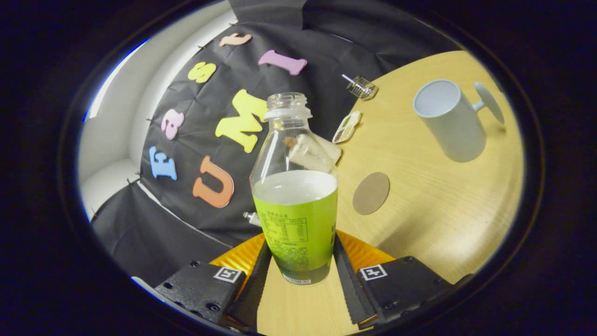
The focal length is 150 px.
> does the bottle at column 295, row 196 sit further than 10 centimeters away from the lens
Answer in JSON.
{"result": false}
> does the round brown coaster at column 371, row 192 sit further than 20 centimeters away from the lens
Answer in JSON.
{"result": true}
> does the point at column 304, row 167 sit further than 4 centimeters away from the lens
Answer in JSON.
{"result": true}
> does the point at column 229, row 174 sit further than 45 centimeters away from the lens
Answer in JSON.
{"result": true}
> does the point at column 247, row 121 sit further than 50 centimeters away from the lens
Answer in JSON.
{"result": true}
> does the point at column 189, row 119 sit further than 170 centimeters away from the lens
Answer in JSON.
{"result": false}
